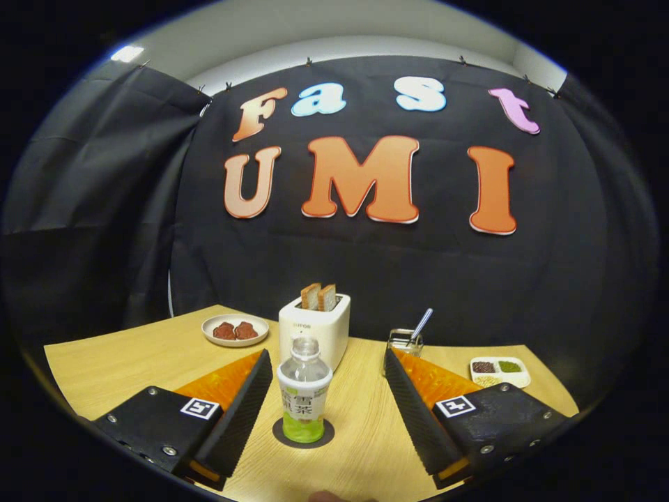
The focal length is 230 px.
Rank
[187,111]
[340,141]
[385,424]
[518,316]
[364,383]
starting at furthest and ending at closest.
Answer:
[187,111] > [340,141] > [518,316] > [364,383] > [385,424]

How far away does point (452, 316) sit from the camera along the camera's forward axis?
53.0 centimetres

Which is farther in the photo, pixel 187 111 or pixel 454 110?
pixel 187 111

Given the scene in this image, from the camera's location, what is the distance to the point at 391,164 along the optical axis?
0.582 meters

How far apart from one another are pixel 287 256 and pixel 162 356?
50.2 centimetres

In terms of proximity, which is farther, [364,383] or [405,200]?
[405,200]

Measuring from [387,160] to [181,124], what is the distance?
4.128 ft

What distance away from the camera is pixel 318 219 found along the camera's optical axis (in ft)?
2.167

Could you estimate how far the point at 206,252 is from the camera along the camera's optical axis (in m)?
0.875

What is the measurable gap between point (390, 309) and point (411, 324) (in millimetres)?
77

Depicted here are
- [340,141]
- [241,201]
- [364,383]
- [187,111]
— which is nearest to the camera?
[364,383]

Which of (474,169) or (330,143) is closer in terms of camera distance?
(474,169)

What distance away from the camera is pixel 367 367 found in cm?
39.9

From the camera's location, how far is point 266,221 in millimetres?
739

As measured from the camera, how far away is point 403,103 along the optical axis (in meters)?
0.583

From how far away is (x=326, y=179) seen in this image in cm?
64.8

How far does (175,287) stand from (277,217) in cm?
75.4

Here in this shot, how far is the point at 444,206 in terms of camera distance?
1.758 feet

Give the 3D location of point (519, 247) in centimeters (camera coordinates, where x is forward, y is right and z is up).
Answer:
(46.2, 49.2, 1.6)

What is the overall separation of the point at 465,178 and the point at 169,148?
137.7 centimetres

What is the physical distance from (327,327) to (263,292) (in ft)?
1.460

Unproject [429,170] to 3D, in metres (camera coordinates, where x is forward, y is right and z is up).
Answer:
(0.549, 0.258, 0.252)

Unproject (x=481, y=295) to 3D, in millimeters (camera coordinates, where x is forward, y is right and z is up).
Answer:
(503, 389, -129)
